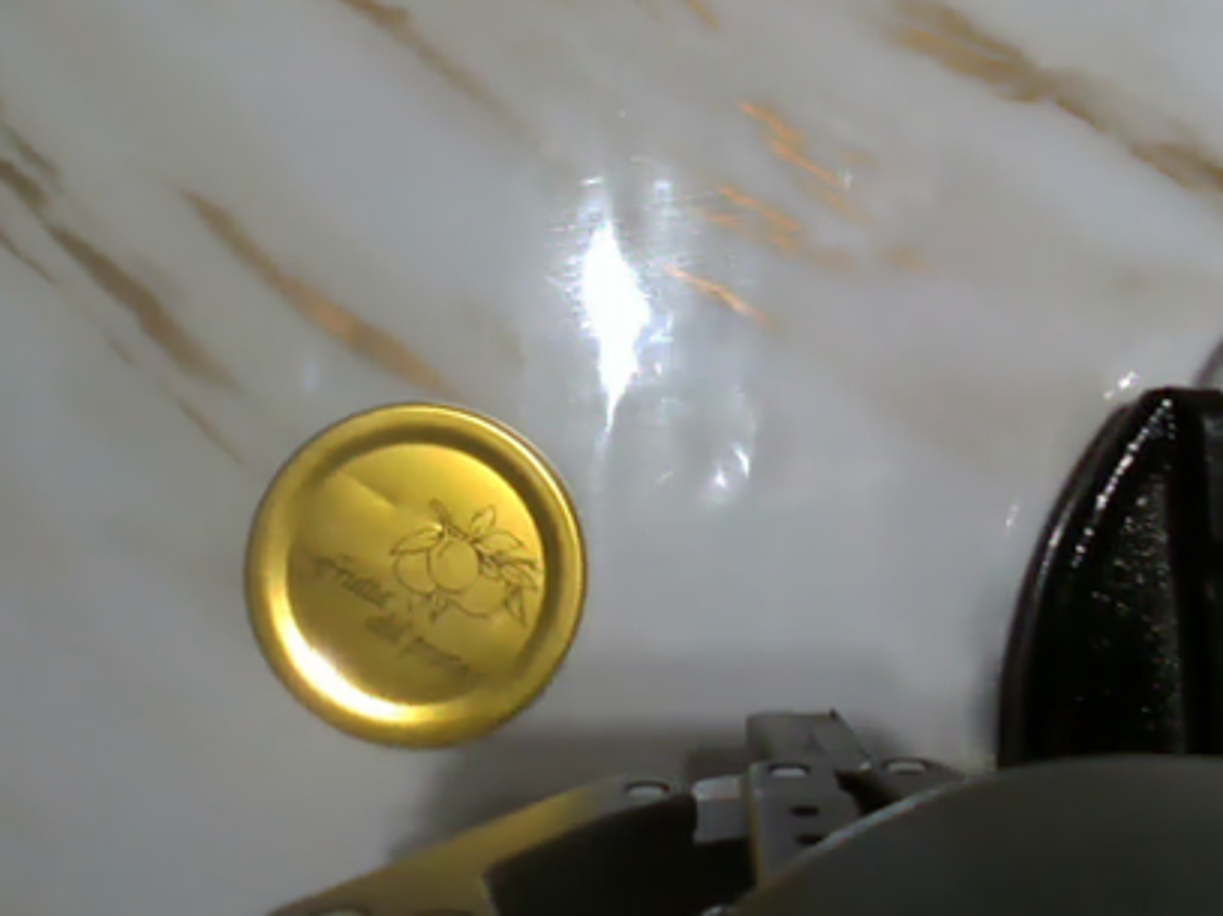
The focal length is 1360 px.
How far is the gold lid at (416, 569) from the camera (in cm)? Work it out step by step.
Real span: about 7.0 cm
Edges: (416, 406), (416, 743)
Apparent span = 743 - 406 = 337 px
Depth = focal length * real span / apparent span = 1360 * 7.0 / 337 = 28.2 cm
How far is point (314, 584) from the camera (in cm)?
28.2
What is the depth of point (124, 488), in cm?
29.5
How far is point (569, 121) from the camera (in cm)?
29.9
